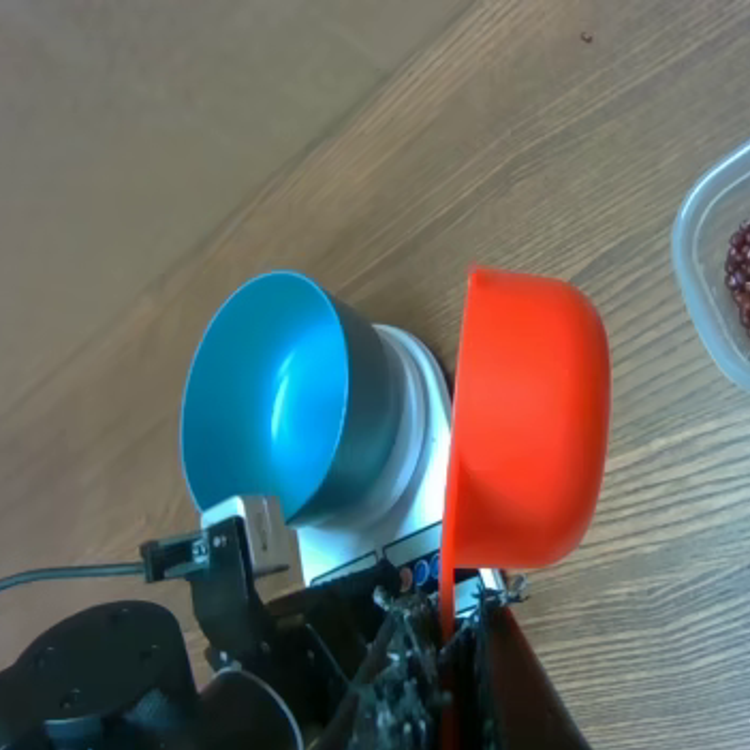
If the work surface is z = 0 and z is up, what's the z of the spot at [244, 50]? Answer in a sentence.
Its height is 9.8 centimetres.

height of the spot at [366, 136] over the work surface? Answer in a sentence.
It's 0.0 centimetres up.

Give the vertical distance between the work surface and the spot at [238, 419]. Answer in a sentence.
It's 6.9 centimetres up.

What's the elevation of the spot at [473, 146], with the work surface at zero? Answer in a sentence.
Its height is 0.0 centimetres.

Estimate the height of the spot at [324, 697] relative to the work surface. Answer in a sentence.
Its height is 11.3 centimetres.

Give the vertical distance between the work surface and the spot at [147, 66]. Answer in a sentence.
Its height is 14.3 centimetres.

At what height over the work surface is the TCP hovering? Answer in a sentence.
The tips are 27.7 centimetres up.

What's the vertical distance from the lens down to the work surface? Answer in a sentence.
The camera is at 35.7 centimetres.

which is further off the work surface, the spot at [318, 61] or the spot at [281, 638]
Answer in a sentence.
The spot at [281, 638] is higher.

